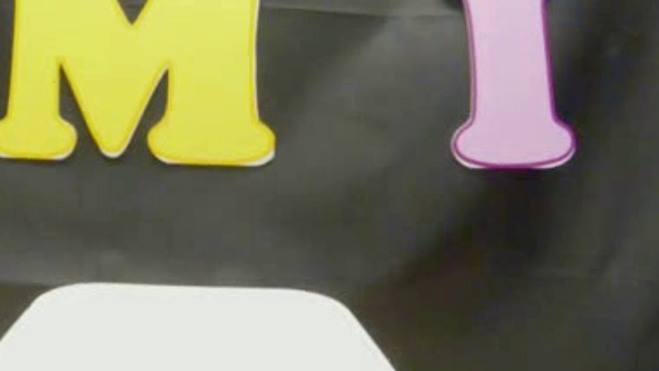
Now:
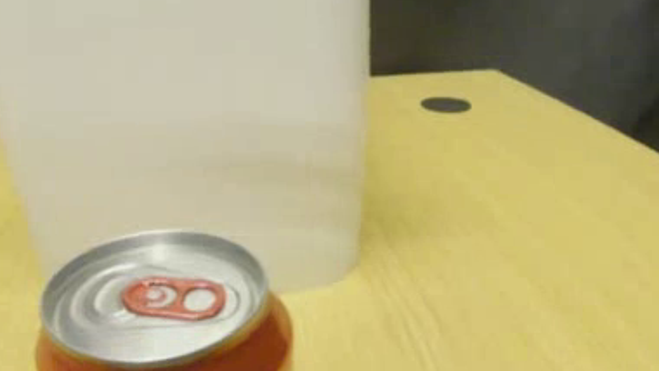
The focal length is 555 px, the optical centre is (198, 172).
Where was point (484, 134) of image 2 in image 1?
out of view
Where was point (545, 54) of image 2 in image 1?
out of view
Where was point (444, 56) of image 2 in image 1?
out of view
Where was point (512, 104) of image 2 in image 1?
out of view
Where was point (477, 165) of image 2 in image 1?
out of view
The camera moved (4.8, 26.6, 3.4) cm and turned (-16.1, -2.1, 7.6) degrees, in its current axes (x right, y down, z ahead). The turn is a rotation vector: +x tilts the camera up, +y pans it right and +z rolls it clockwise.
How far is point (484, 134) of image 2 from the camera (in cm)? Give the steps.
In image 1: out of view, so can't triangulate
Estimated depth ≈ 46.5 cm
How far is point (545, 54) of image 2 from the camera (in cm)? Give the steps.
In image 1: out of view, so can't triangulate
Estimated depth ≈ 63.3 cm
